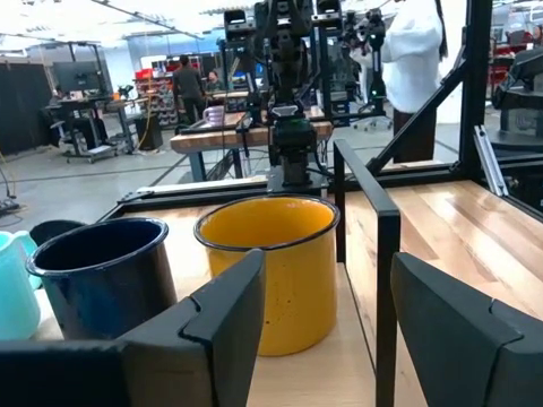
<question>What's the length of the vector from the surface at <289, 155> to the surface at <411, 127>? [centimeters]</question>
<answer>That's roughly 26.0 centimeters.</answer>
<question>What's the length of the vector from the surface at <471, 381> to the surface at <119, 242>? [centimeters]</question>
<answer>That's roughly 32.4 centimeters.</answer>
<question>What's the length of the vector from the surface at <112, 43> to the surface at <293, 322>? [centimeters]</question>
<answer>That's roughly 512.7 centimeters.</answer>
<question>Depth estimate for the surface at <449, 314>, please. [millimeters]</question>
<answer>That's 69 millimeters.</answer>
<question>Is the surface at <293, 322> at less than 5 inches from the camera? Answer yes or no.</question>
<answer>no</answer>
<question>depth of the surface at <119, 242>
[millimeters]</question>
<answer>Close to 337 millimeters.</answer>
